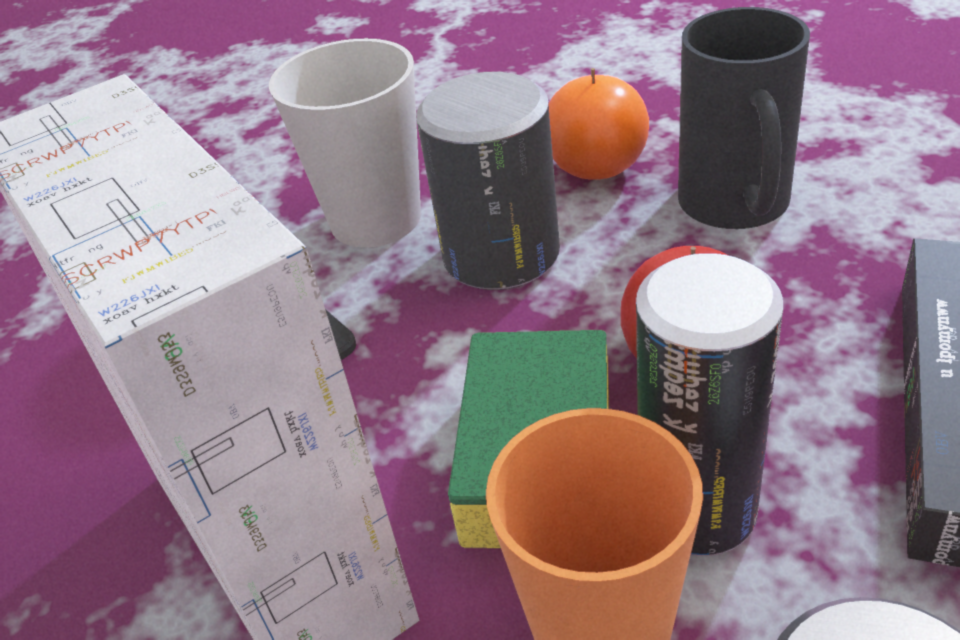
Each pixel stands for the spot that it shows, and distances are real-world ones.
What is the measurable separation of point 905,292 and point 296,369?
0.362 metres

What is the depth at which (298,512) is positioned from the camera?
1.090 feet

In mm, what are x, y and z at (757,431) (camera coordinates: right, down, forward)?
(109, 44, 371)

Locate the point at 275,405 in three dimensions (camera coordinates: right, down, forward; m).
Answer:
(-0.065, 0.027, 0.301)

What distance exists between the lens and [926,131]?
0.645 metres

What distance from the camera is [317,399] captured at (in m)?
0.311

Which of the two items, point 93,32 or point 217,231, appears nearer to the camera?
point 217,231

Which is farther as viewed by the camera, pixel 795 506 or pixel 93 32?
pixel 93 32

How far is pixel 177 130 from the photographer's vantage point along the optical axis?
339 millimetres

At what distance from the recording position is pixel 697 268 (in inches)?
14.18

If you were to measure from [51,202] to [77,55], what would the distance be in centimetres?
68.1

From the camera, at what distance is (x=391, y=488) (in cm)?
47.0

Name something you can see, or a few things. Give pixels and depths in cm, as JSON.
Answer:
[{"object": "can", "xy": [712, 380], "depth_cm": 34.3}, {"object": "mug", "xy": [737, 113], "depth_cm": 53.8}]

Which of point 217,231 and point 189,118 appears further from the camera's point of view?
point 189,118

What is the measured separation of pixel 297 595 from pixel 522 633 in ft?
0.339

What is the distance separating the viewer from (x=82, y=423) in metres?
0.531

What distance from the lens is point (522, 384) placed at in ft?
1.504

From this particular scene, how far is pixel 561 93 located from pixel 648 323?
0.314m
